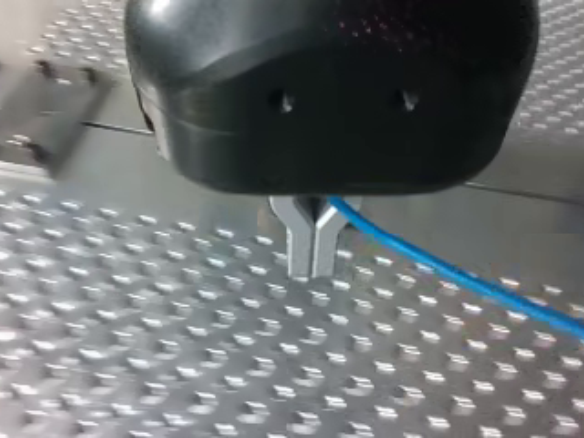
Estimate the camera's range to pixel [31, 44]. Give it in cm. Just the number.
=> 38.6
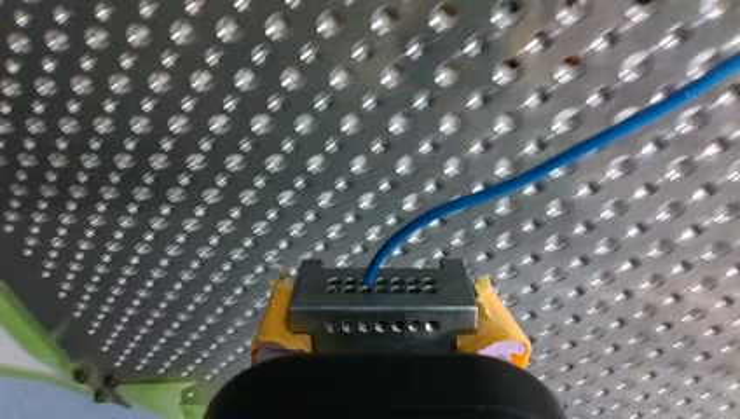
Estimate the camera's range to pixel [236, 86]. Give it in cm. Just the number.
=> 21.3
